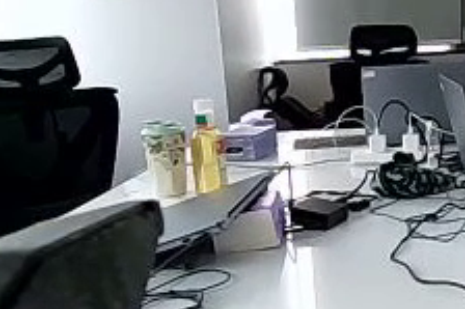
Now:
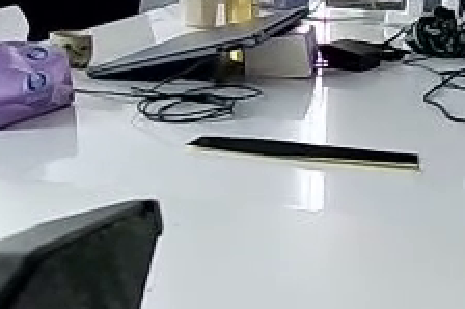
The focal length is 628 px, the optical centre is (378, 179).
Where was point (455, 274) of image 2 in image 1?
out of view
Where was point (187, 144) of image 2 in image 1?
out of view
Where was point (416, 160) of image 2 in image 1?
out of view
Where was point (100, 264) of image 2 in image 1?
on the gripper
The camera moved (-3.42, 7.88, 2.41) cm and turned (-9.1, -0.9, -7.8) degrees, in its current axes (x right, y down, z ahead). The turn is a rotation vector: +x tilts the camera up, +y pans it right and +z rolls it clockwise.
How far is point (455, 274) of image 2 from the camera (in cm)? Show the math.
Match in image 1: out of view, so can't triangulate
Estimated depth ≈ 40.6 cm
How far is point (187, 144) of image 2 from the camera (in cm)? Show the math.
Match in image 1: out of view, so can't triangulate
Estimated depth ≈ 60.2 cm
